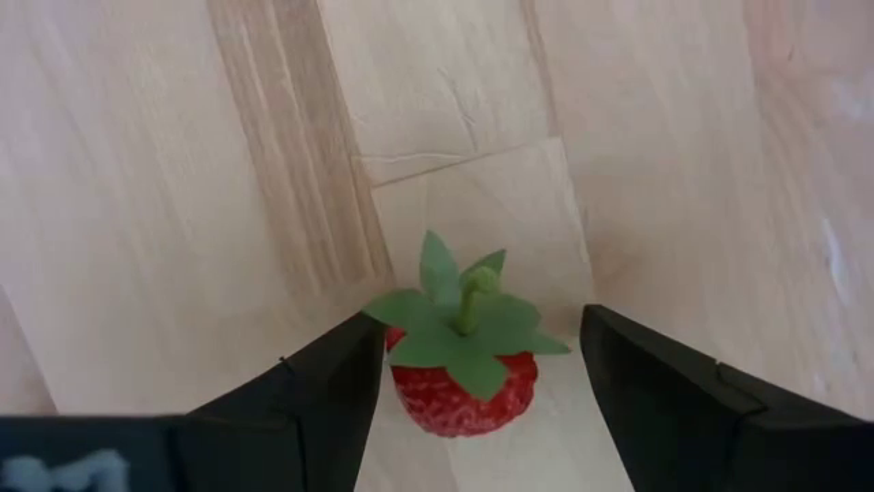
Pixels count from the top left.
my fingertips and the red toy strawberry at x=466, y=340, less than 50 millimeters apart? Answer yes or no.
Yes
